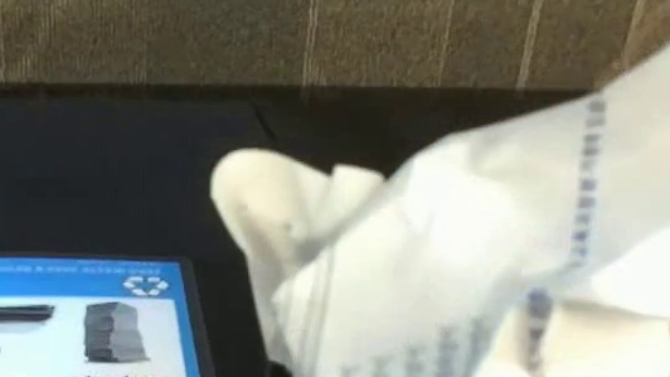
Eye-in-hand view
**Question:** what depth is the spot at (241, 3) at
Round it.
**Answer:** 80 centimetres

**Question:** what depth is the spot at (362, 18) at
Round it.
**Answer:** 83 centimetres

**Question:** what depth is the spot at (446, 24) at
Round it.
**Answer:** 85 centimetres

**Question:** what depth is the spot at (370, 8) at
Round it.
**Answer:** 83 centimetres

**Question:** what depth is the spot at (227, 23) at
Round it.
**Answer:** 80 centimetres

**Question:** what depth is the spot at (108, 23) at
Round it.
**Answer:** 78 centimetres

